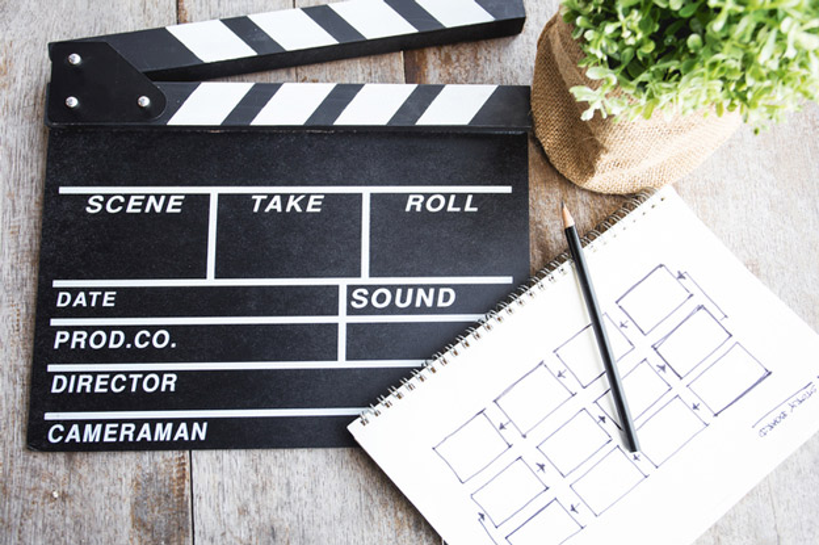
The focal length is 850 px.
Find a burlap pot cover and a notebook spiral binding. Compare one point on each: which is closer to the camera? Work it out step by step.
Burlap pot cover: at (605, 137), depth ~ 48.8 cm
Notebook spiral binding: at (498, 313), depth ~ 53.8 cm
Depths: 48.8 < 53.8
Closer to the camera: burlap pot cover
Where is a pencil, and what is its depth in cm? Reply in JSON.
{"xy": [599, 331], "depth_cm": 52.6}
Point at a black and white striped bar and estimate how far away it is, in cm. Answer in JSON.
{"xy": [341, 105], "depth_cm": 55.0}
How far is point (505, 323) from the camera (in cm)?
53.3
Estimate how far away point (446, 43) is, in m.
0.575
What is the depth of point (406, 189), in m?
0.553
